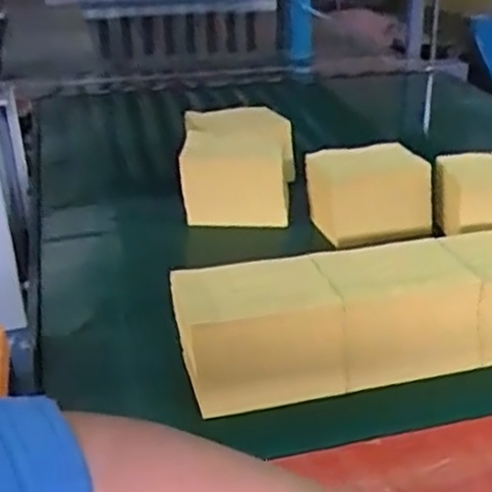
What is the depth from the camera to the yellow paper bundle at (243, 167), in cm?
132.0
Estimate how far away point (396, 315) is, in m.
0.820
